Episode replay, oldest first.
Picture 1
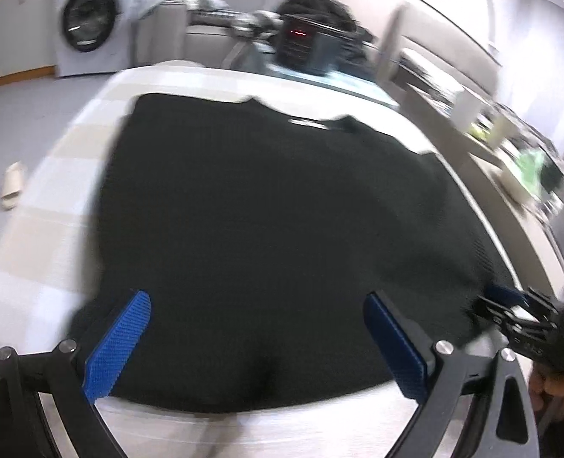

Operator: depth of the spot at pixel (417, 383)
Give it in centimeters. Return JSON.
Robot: {"answer_cm": 6.4}
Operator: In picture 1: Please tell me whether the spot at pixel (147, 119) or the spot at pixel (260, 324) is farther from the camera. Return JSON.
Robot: {"answer": "spot at pixel (147, 119)"}
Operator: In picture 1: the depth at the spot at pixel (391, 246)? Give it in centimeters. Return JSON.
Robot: {"answer_cm": 24.6}
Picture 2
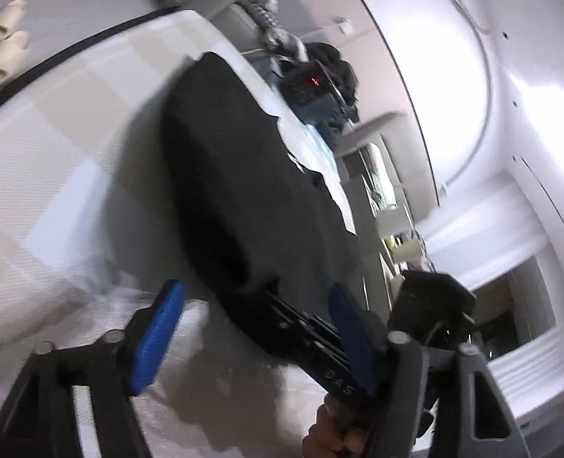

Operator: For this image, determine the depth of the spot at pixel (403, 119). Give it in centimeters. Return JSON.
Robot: {"answer_cm": 275.7}
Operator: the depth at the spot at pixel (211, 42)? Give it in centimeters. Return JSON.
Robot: {"answer_cm": 41.9}
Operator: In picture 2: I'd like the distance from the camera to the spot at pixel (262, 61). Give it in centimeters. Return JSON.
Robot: {"answer_cm": 145.3}
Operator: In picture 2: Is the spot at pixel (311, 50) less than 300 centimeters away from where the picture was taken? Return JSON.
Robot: {"answer": true}
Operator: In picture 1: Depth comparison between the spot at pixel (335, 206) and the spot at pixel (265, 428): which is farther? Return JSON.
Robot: {"answer": "spot at pixel (335, 206)"}
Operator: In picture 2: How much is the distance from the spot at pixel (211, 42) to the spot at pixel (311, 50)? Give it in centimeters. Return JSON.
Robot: {"answer_cm": 199.1}
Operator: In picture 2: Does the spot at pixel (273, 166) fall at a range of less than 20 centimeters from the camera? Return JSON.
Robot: {"answer": false}
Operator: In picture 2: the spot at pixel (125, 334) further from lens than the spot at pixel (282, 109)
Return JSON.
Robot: {"answer": false}
